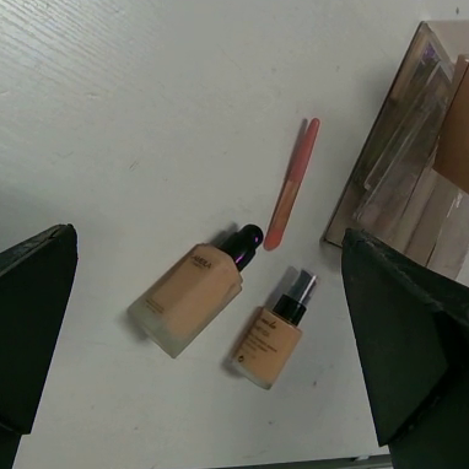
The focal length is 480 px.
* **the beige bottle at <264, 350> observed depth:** 36.6 cm
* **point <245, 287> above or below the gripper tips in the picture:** below
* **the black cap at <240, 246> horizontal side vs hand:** right
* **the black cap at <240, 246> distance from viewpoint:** 32.8 cm
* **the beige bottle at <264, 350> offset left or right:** right by 3.6 cm
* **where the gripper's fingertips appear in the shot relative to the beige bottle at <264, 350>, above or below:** above
